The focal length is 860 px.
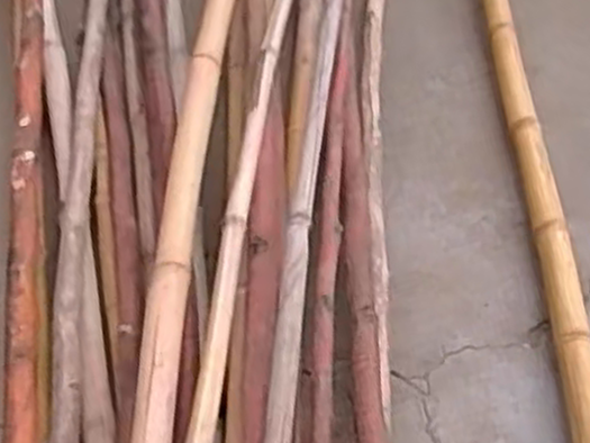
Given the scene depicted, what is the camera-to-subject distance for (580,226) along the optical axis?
75.0 centimetres

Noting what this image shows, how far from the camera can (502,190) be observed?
77.9 centimetres

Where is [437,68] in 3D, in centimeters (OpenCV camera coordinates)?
(14.8, -15.6, 90.3)

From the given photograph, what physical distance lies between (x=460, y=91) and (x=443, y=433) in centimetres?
39.0

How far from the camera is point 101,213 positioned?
76.3 centimetres

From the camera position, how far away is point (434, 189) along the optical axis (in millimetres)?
791

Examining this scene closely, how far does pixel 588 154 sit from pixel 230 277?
0.382 m

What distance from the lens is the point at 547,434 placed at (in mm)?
609

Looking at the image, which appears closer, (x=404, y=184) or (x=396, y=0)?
(x=404, y=184)

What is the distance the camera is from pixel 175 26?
0.919 meters

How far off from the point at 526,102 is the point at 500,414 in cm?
31.3

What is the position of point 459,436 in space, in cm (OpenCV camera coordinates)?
(12.1, 15.9, 61.8)

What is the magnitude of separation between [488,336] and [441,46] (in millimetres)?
368

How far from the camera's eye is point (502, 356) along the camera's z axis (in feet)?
2.166

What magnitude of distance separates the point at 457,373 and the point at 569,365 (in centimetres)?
8.8

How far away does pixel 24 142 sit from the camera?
0.719 m

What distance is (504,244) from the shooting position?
0.738 metres

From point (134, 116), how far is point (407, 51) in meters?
0.285

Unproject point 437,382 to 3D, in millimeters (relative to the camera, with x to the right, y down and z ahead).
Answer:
(110, 124, 652)
